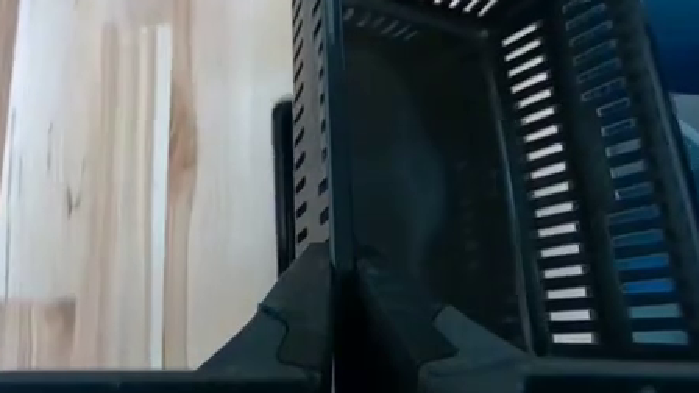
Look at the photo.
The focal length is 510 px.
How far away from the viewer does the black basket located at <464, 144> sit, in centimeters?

21.4 cm

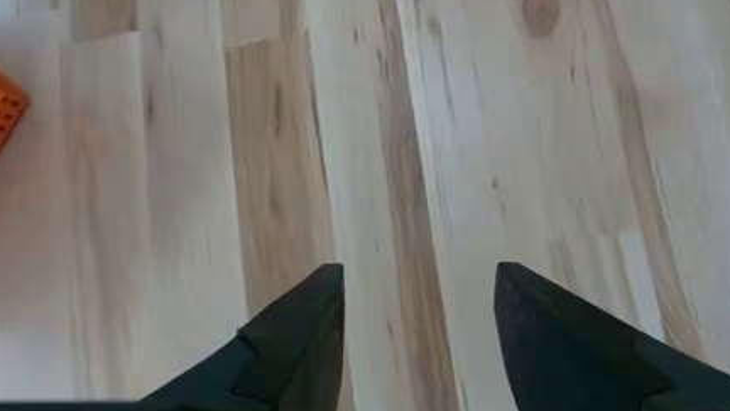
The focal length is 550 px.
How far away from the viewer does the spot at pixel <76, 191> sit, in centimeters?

27.8 cm

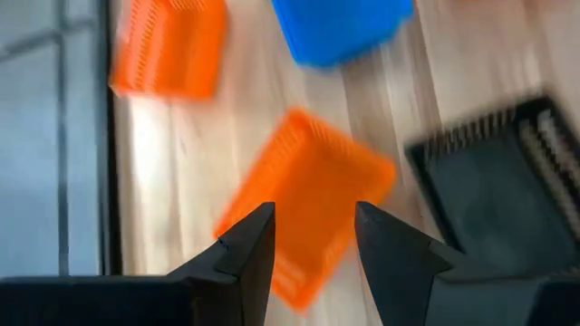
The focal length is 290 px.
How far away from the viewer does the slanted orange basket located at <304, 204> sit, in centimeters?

32.1 cm

